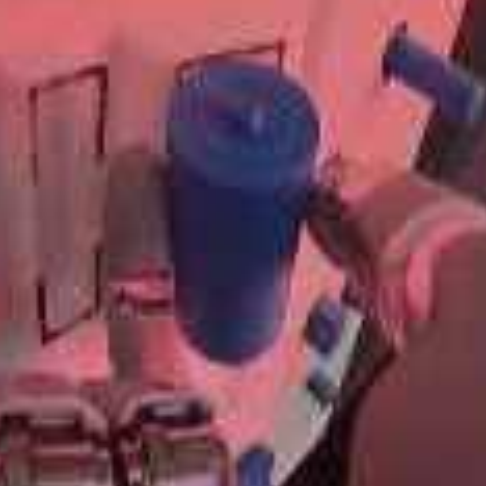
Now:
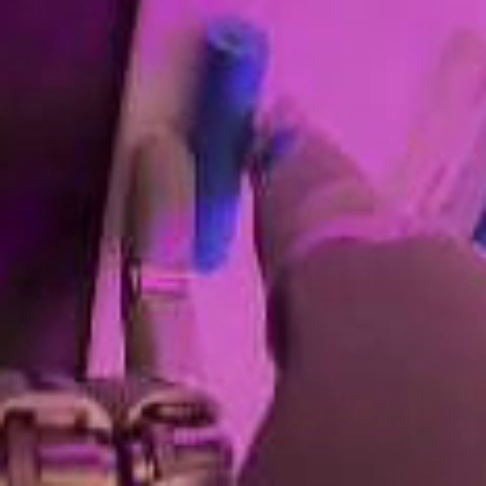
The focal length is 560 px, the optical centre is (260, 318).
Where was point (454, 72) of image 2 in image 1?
[12, 138]
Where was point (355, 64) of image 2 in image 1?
out of view
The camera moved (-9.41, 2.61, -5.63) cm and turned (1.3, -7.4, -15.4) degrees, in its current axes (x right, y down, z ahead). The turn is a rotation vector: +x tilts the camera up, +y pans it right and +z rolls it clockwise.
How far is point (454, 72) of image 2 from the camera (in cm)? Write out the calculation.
In image 1: (12, 138)
Lens distortion: too large to triangulate
Estimated depth: about 17.4 cm
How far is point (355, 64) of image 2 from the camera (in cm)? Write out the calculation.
In image 1: out of view, so can't triangulate
Estimated depth: about 14.8 cm
